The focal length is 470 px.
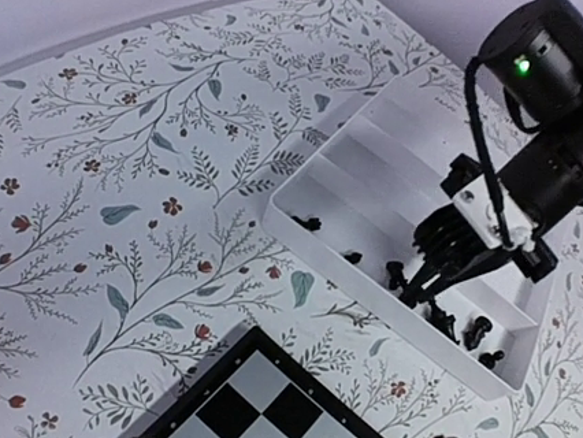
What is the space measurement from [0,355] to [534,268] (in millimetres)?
373

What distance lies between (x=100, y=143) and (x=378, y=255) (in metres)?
0.268

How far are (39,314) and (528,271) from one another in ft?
1.142

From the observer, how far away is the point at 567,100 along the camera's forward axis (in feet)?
0.797

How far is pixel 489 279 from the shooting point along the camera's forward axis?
0.434 metres

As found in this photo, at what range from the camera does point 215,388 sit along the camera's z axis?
0.294 metres

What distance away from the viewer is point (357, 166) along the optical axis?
45.8cm

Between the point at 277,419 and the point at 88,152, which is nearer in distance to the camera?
the point at 277,419

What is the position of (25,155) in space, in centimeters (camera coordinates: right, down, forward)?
(-23.2, -5.6, 36.1)

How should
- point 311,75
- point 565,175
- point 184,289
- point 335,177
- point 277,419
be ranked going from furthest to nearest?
point 311,75 → point 335,177 → point 184,289 → point 277,419 → point 565,175

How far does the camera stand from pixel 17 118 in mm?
377

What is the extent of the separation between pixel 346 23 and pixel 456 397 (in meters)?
0.500

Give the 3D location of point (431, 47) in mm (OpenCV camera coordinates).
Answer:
(212, -261, 655)

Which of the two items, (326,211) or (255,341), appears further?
(326,211)

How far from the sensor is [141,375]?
29.9cm

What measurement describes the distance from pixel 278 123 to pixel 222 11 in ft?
0.662

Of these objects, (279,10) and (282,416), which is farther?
(279,10)

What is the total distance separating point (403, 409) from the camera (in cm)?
33.9

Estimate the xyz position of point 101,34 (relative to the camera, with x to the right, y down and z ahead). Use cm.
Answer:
(-21.3, -20.8, 46.9)

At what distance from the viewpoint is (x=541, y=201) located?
10.81 inches

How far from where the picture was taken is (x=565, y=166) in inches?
10.48

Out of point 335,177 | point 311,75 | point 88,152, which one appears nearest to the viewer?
point 88,152

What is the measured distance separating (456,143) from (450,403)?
0.294 metres
